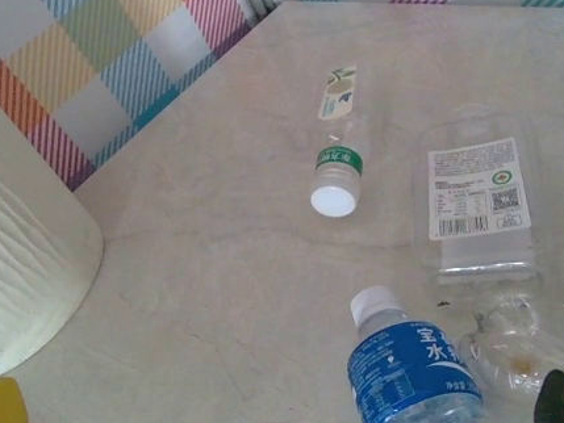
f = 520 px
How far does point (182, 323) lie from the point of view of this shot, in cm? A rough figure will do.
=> About 44 cm.
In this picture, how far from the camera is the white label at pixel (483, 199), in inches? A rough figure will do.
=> About 13 in.
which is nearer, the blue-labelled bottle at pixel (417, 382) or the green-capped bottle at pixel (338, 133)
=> It looks like the blue-labelled bottle is nearer.
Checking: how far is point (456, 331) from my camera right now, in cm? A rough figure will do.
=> Depth: 34 cm.
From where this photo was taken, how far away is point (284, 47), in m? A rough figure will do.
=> 0.70 m or so.
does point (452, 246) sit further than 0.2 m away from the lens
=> Yep
